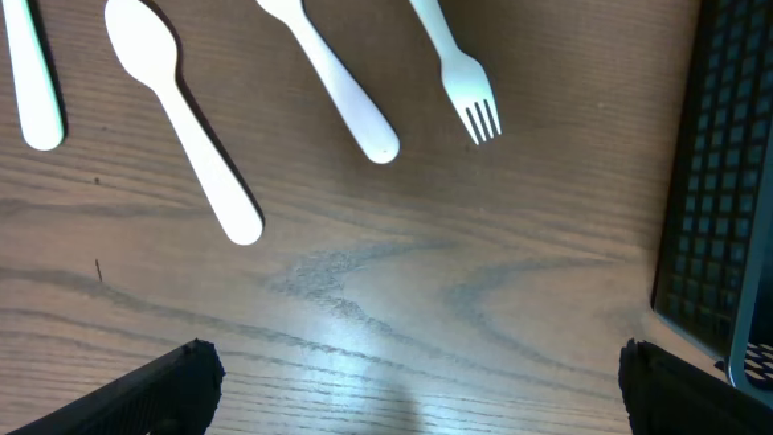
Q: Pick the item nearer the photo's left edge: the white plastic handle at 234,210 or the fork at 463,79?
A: The white plastic handle
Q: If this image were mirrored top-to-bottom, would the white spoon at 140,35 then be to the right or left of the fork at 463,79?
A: Left
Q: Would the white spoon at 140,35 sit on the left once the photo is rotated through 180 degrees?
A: No
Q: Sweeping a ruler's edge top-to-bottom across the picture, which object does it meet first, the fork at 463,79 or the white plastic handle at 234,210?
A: The fork
